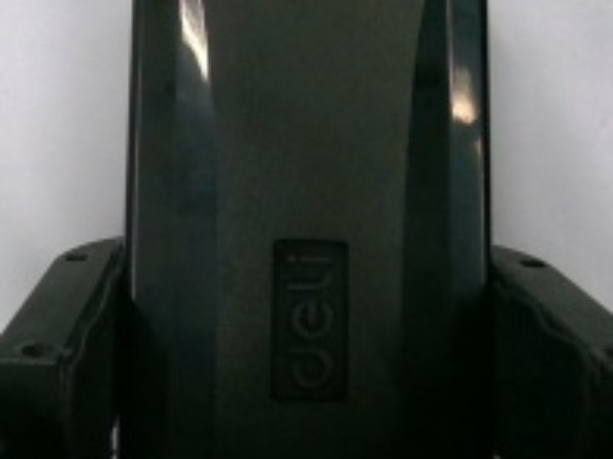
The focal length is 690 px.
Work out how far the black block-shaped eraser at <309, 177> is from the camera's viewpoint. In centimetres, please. 8.0 centimeters.
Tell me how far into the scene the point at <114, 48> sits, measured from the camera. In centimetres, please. 11.9 centimeters.
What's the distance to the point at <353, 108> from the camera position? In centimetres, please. 8.1 centimeters.
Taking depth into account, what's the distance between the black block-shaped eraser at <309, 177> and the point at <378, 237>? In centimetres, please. 1.1 centimeters.
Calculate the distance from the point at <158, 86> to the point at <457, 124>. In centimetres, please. 3.5 centimeters.
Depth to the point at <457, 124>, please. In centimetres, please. 8.3 centimeters.
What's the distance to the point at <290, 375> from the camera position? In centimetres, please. 7.7 centimeters.
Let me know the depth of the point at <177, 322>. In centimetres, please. 7.7 centimeters.
